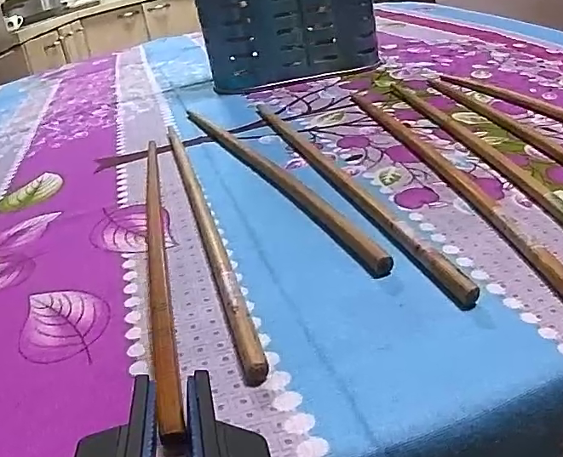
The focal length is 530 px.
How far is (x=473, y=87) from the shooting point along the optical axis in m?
0.354

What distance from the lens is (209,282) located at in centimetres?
18.7

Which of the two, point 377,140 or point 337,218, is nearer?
point 337,218

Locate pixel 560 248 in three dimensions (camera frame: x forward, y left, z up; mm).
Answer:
(178, -106, -6)

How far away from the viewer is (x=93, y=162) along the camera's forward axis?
12.69 inches

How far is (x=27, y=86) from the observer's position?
2.218ft

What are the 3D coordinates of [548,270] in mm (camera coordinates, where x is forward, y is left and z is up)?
(164, -93, -13)

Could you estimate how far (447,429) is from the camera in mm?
121

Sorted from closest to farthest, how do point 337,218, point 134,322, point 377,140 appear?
point 134,322 → point 337,218 → point 377,140

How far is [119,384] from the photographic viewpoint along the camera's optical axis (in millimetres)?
145

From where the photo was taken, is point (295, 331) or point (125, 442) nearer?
point (125, 442)

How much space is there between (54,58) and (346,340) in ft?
7.325

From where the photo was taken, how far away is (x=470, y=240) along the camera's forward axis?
0.191 metres

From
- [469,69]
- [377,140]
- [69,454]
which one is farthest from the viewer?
[469,69]

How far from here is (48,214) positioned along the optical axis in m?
0.259

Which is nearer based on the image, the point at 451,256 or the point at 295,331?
the point at 295,331

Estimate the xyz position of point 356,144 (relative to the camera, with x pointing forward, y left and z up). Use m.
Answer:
(0.285, -0.042, 0.046)

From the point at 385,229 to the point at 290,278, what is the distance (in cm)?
4.5

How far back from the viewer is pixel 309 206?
0.734ft

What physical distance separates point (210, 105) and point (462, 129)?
0.197m

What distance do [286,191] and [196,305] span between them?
86 mm

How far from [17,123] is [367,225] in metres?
0.402
